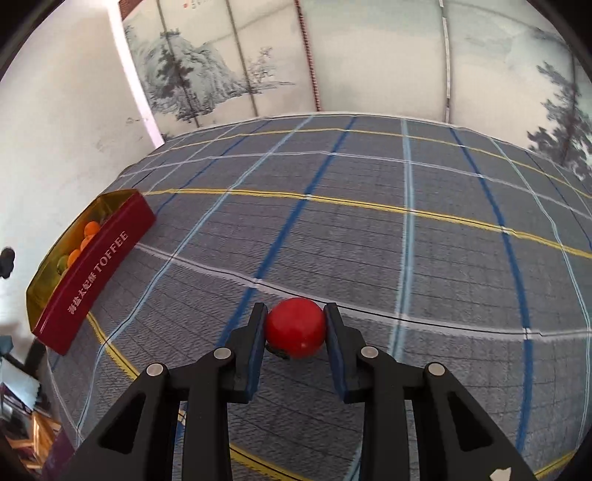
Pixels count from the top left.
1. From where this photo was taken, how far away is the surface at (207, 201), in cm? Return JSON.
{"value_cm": 26.4}
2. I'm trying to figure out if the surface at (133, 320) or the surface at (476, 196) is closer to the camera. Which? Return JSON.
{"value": "surface at (133, 320)"}
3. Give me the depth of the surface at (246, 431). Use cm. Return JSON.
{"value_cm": 9.5}
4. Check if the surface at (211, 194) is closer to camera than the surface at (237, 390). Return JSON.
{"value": false}
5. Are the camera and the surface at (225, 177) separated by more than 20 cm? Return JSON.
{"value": true}
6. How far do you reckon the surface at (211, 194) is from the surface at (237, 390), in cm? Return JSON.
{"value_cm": 26.0}
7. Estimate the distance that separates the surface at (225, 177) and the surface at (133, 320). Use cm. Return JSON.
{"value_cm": 22.4}
